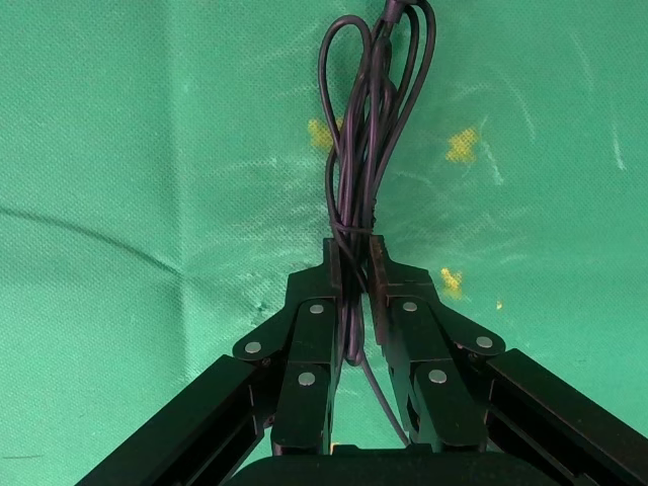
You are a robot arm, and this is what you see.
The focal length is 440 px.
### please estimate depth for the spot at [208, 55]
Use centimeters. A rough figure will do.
16 cm

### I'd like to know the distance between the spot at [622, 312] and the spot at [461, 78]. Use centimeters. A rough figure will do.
14 cm

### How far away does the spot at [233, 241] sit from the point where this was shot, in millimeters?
174 mm

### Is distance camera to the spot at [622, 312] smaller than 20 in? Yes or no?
yes

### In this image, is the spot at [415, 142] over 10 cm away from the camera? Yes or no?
yes

